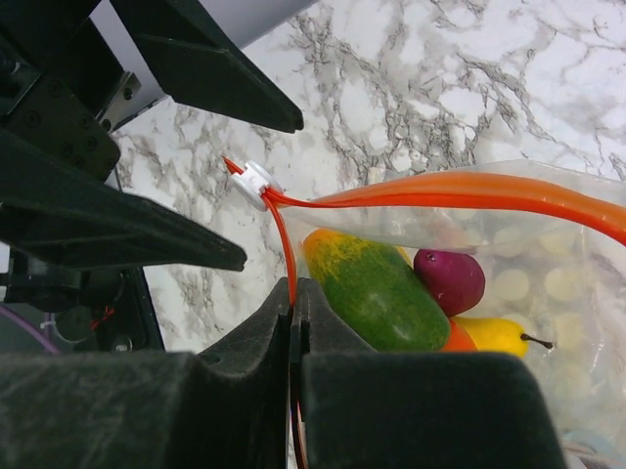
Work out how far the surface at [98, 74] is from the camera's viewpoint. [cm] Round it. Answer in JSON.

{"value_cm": 18}

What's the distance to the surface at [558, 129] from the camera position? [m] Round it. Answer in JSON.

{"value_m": 0.40}

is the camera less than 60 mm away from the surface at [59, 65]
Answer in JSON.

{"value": false}

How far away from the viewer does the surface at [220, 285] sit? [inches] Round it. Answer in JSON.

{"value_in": 19}

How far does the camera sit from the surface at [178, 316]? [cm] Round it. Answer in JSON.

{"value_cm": 48}

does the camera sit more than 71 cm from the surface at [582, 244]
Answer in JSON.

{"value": false}

